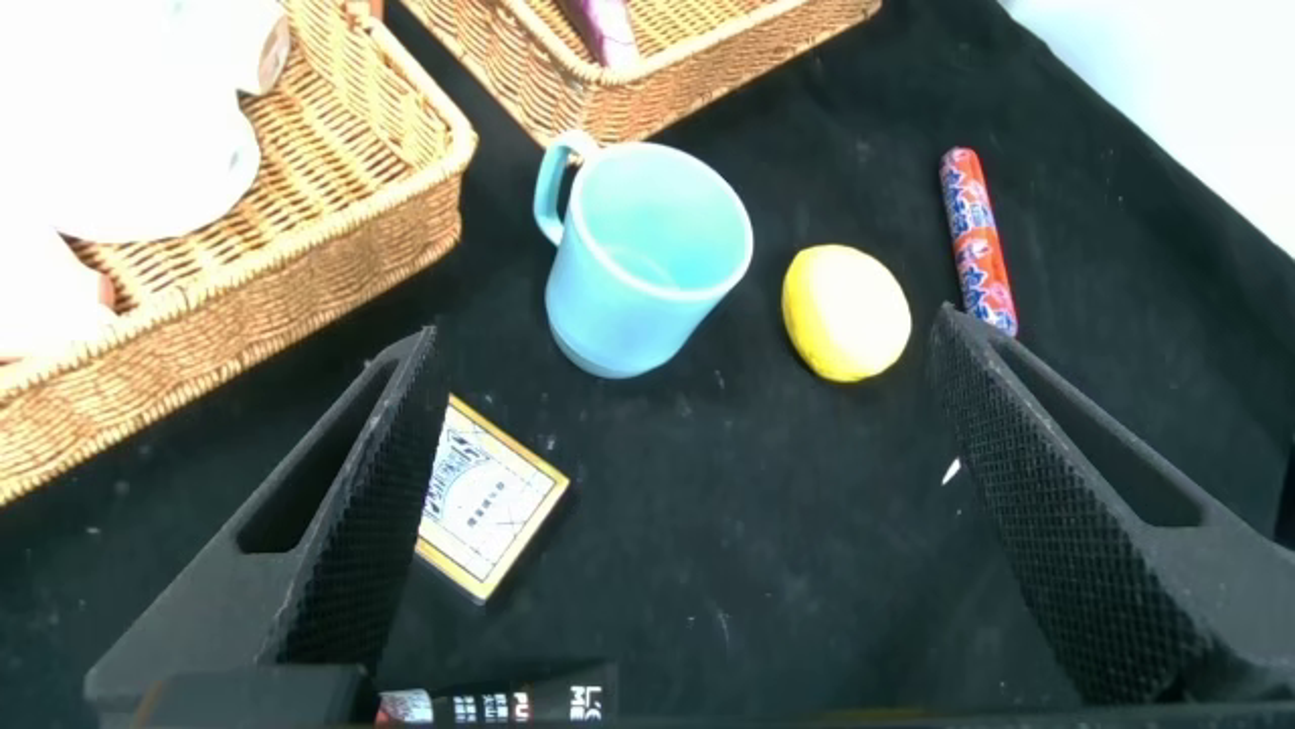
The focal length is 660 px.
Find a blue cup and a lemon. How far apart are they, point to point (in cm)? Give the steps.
Blue cup: at (650, 239), depth ≈ 32.7 cm
Lemon: at (846, 316), depth ≈ 34.6 cm
Offset across the image ≈ 11.1 cm
Depth offset = 34.6 - 32.7 = 1.9 cm
Straight-line distance = sqrt(offset across the image^2 + depth offset^2) = sqrt(11.1^2 + 1.9^2) = 11.3 cm
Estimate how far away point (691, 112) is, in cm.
44.5
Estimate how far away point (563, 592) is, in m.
0.281
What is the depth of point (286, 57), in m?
0.343
